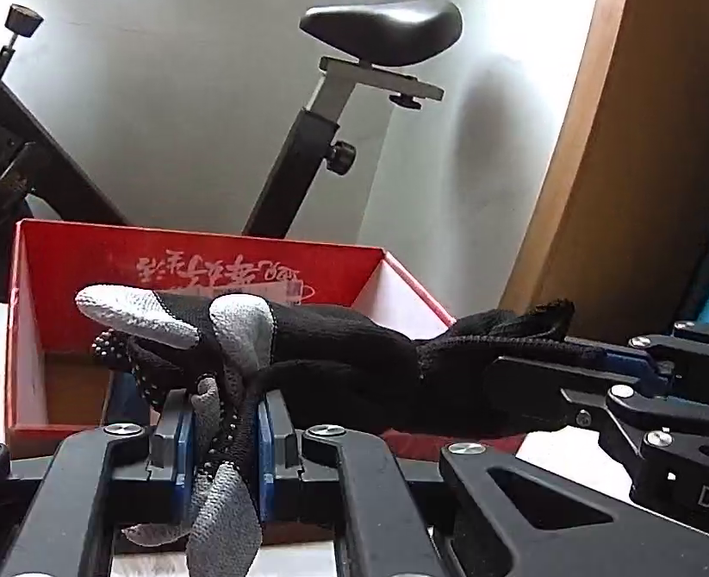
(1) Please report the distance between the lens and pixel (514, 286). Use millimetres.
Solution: ~869 millimetres.
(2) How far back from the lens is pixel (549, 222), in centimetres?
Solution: ~80.9 centimetres.
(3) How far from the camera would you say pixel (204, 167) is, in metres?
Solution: ~1.212 metres.
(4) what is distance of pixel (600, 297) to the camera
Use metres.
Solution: ~0.866 metres.
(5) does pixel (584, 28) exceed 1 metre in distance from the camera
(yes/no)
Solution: No.
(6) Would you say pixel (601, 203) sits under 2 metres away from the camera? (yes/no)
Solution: Yes.
